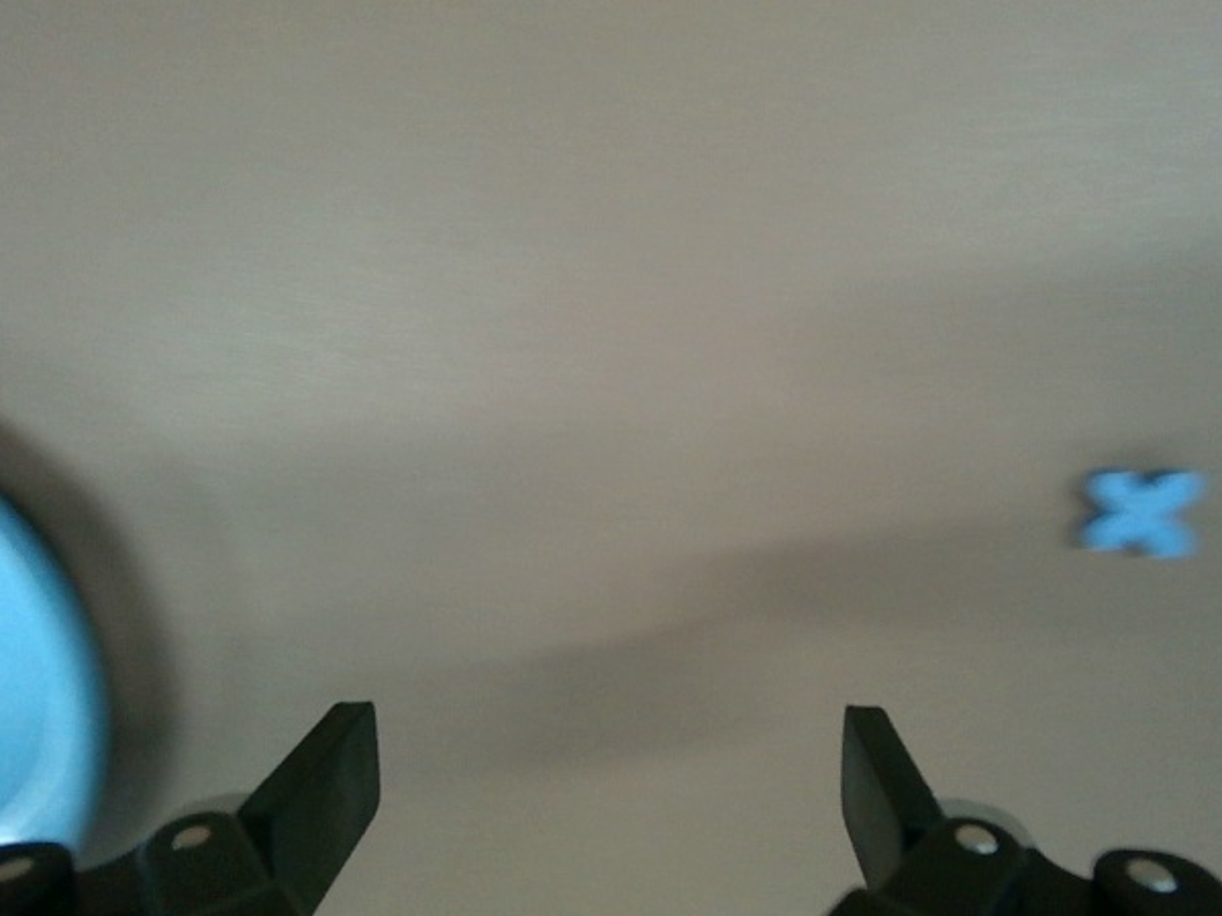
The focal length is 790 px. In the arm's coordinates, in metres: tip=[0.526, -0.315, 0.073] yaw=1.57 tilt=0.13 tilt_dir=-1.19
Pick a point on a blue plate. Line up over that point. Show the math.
Blue plate: pixel (52, 676)
Where the gripper would land: (655, 621)
Offset right in the image ≈ -0.181 m
Offset up in the image ≈ -0.013 m
Image right, in the arm's axes = (cos(yaw), sin(yaw)) = (cos(1.57), sin(1.57)) = (0.001, 1.000)
Image up, in the arm's axes = (-sin(yaw), cos(yaw)) = (-1.000, 0.001)
Move = offset right · image right + offset up · image up = -0.181 · (0.001, 1.000) + (-0.013) · (-1.000, 0.001) = (0.013, -0.181) m
Goal = tip + move = (0.526, -0.315) + (0.013, -0.181) = (0.539, -0.496) m
Distance to move = √(0.013² + (-0.181)²) = 0.181 m
Already lined up (within 0.02 m)? 0.181 ≥ 0.02, so no
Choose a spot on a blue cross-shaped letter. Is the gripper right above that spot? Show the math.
Blue cross-shaped letter: pixel (1139, 504)
Where the gripper would land: (655, 621)
Offset right in the image ≈ 0.134 m
Offset up in the image ≈ 0.038 m
Image right, in the arm's axes = (cos(yaw), sin(yaw)) = (cos(1.57), sin(1.57)) = (0.001, 1.000)
Image up, in the arm's axes = (-sin(yaw), cos(yaw)) = (-1.000, 0.001)
Move = offset right · image right + offset up · image up = 0.134 · (0.001, 1.000) + 0.038 · (-1.000, 0.001) = (-0.038, 0.134) m
Goal = tip + move = (0.526, -0.315) + (-0.038, 0.134) = (0.488, -0.181) m
Distance to move = √((-0.038)² + 0.134²) = 0.139 m
Lined up (within 0.02 m)? 0.139 ≥ 0.02, so no
